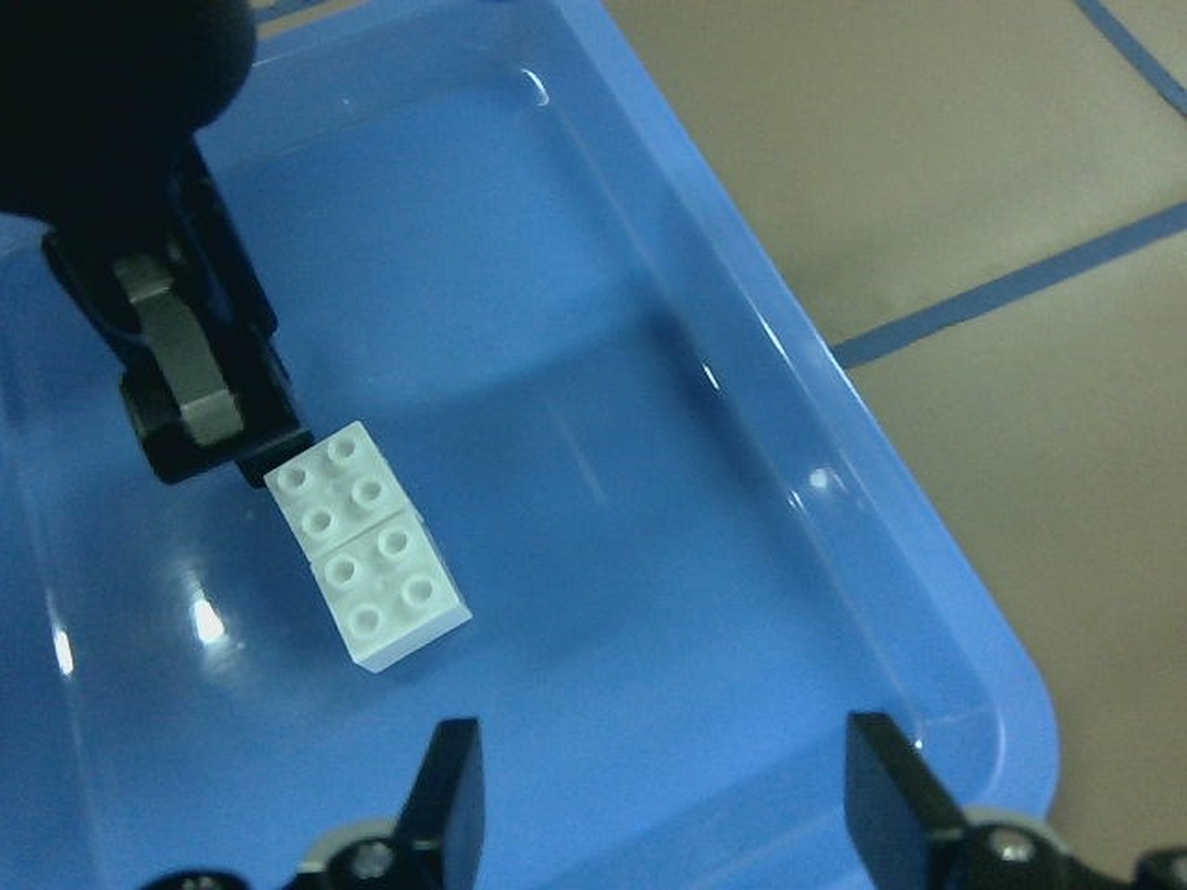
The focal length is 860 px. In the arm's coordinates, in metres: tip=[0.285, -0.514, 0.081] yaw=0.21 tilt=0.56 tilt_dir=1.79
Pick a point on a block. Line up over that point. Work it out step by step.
Block: pixel (390, 592)
Spot straight below the gripper: (650, 793)
Gap right in the image ≈ -0.070 m
Gap up in the image ≈ 0.052 m
Image right, in the arm's axes = (cos(yaw), sin(yaw)) = (cos(0.21), sin(0.21)) = (0.978, 0.208)
Image up, in the arm's axes = (-sin(yaw), cos(yaw)) = (-0.208, 0.978)
Move = gap right × image right + gap up × image up = -0.070 × (0.978, 0.208) + 0.052 × (-0.208, 0.978) = (-0.079, 0.036) m
Target = tip + move = (0.285, -0.514) + (-0.079, 0.036) = (0.206, -0.478) m
Length of the move = √((-0.079)² + 0.036²) = 0.087 m
Lined up before the move (within 0.02 m)? 0.087 ≥ 0.02, so no
